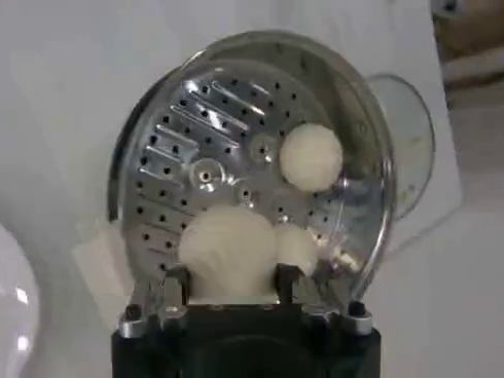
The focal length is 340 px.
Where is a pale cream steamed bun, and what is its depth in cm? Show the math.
Position in the image: (312, 150)
Opposite edges: (311, 123), (311, 191)
Size in pixels = 191 - 123 = 68 px
Actual size ≈ 7.5 cm
Depth = focal length * actual size / size in pixels = 340 * 7.5 / 68 = 37.5 cm
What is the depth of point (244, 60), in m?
0.350
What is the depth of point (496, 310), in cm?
46.3
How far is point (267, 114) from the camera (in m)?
0.375
